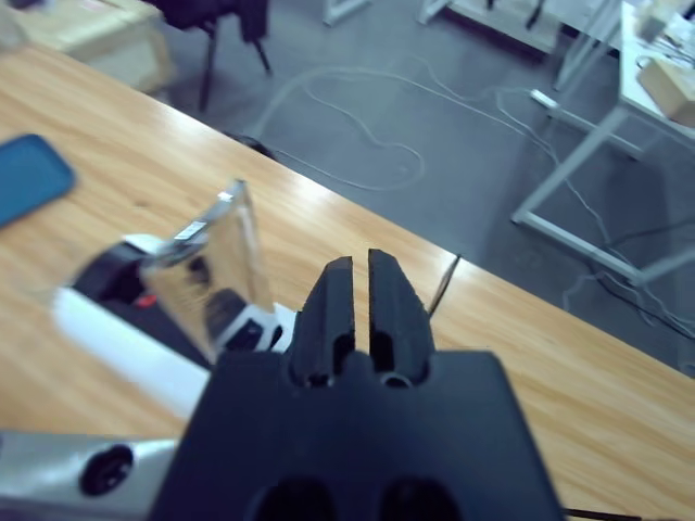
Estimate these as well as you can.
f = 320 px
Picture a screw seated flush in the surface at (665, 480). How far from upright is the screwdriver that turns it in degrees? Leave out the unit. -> 0
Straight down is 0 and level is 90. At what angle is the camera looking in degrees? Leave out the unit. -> 34
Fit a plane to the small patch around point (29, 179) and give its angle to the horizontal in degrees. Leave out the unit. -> 0
